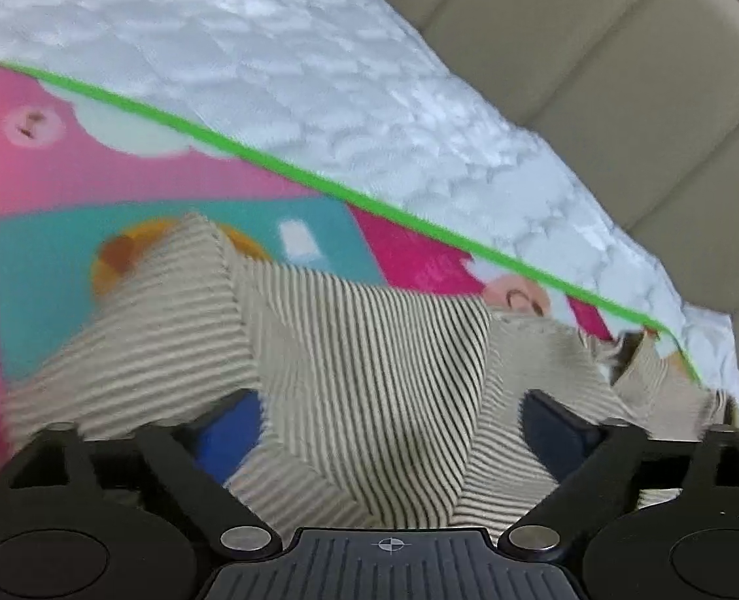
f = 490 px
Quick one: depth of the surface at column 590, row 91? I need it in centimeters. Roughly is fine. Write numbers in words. forty-nine centimetres
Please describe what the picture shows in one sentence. A black gripper with blue fingertip pads is positioned over a striped piece of fabric lying on a colourful mat with a green edge, with a white quilted surface and a beige panelled surface beyond it.
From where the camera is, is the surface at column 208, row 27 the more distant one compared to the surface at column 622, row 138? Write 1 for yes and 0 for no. 0
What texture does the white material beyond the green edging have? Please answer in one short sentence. The white material has a quilted, puffy texture.
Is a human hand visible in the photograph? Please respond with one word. No
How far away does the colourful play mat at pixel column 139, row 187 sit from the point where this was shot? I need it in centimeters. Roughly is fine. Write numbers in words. twenty centimetres
